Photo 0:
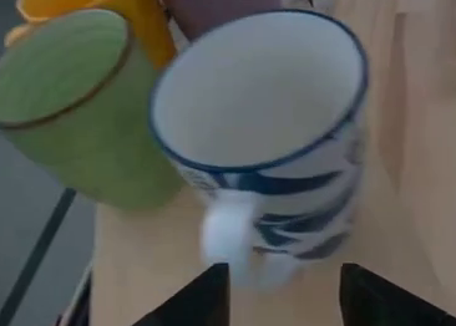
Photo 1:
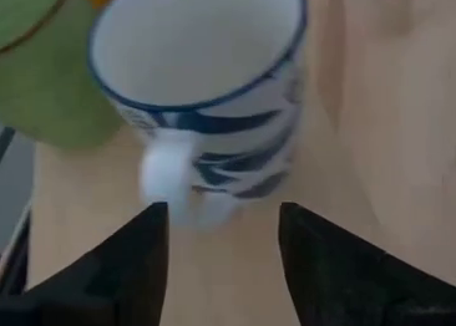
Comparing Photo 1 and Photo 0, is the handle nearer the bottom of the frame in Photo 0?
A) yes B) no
A
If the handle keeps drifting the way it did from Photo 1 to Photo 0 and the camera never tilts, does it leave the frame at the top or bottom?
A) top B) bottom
B
